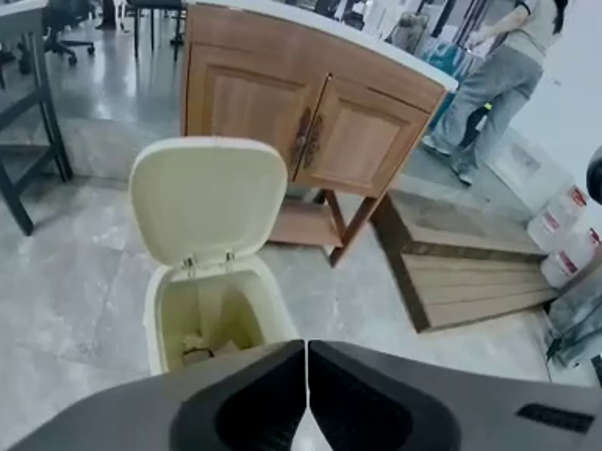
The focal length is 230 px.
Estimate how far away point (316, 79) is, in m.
0.431
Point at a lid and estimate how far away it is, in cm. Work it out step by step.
Location: (205, 196)
Edge pixels: (132, 205), (284, 194)
Apparent size = √((284 - 132)² + (205 - 194)²) = 152 px
Actual size ≈ 18.2 cm
Depth = focal length · actual size / apparent size = 230 · 18.2 / 152 = 27.5 cm
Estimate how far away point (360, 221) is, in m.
0.802
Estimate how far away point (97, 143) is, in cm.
78.2
